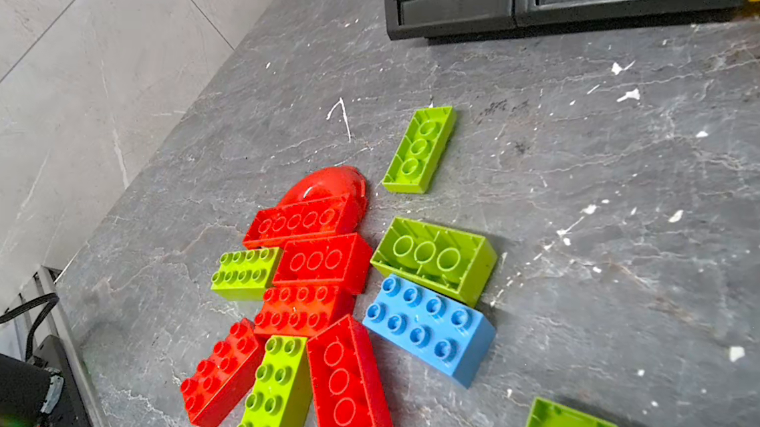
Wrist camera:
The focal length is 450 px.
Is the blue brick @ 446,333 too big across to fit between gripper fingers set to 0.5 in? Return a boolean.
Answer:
true
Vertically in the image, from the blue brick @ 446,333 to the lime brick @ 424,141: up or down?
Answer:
up
